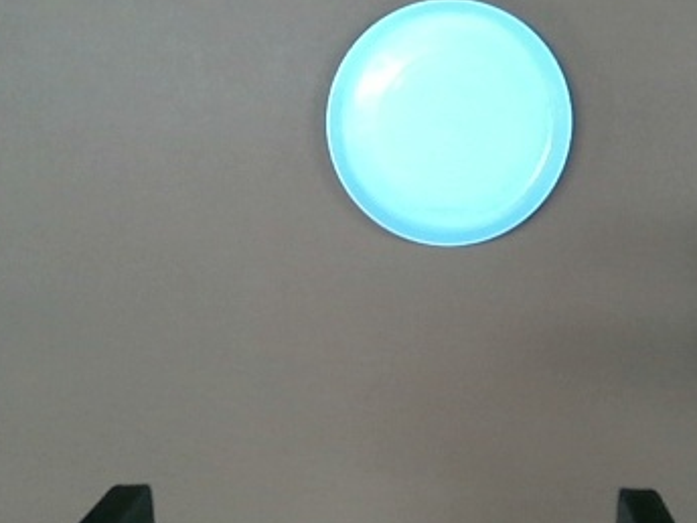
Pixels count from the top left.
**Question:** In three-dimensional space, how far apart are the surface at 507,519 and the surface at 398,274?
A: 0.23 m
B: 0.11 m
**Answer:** A

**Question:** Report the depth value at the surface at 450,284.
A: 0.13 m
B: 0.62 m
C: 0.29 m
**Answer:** B

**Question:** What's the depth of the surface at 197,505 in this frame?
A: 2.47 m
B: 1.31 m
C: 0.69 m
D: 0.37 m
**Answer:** C

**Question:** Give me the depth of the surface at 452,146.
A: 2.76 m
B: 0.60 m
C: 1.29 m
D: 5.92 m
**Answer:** B

